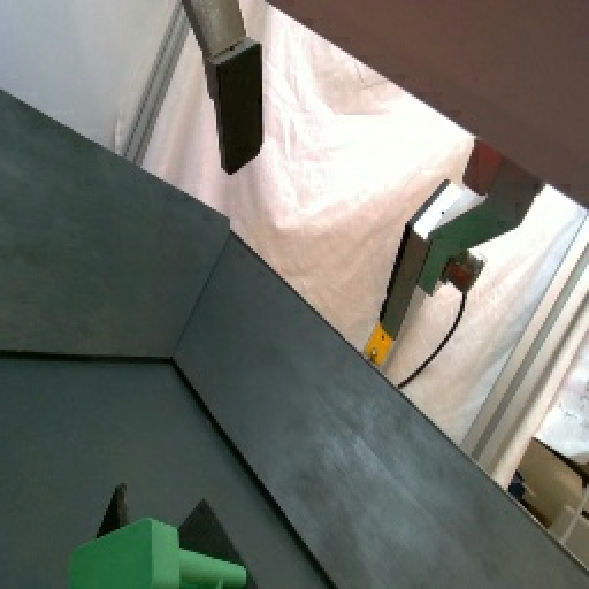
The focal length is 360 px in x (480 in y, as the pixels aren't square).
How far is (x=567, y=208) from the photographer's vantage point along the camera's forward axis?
0.50 metres

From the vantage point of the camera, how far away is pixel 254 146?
149 millimetres

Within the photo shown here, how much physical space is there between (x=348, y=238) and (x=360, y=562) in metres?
0.39

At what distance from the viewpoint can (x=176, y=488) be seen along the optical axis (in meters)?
0.36

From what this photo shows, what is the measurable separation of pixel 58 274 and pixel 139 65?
74.0cm

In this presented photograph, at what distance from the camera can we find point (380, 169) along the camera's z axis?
2.045 feet

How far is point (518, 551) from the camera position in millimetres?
390

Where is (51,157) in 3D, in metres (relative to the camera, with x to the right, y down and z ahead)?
(-0.269, -0.119, 0.407)

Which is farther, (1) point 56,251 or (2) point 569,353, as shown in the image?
(2) point 569,353

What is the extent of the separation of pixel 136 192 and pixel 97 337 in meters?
0.16

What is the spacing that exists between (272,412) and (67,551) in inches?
10.23

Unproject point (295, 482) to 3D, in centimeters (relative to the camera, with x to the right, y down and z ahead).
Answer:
(1.0, 16.5, 42.7)

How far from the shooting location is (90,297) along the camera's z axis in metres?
0.43

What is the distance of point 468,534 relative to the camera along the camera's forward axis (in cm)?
39.8

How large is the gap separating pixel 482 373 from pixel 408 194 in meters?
0.24

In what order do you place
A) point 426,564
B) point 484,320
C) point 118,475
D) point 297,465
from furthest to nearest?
point 484,320 → point 297,465 → point 426,564 → point 118,475

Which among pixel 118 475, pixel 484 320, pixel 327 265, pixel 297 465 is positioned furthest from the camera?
pixel 327 265

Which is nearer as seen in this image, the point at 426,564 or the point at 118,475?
the point at 118,475

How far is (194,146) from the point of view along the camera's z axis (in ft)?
2.91

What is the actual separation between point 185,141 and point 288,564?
0.78 meters

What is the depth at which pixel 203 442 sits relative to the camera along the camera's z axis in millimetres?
437

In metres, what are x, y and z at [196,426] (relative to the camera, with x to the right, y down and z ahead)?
(-0.114, 0.123, 0.452)

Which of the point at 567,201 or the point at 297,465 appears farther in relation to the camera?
the point at 567,201
